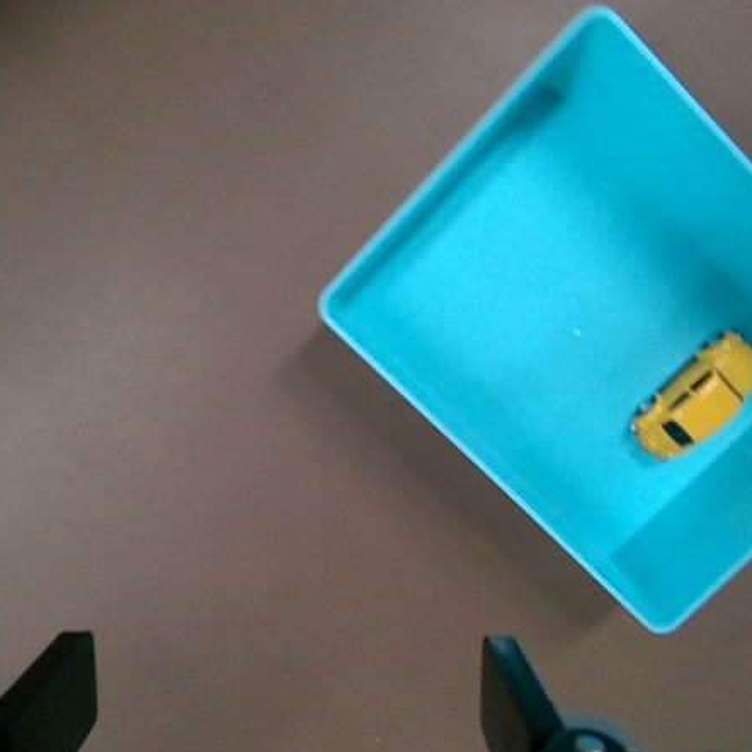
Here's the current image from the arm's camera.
Prompt: Tell me the along-axis distance from the gripper's tips to the yellow beetle car. Reply in plain English.
Response: It's 31.7 centimetres.

Prompt: Distance and direction, both horizontal and vertical, from the gripper's aim to the yellow beetle car? Reply in plain English.
Response: The move is 28.5 centimetres right and 4.1 centimetres up.

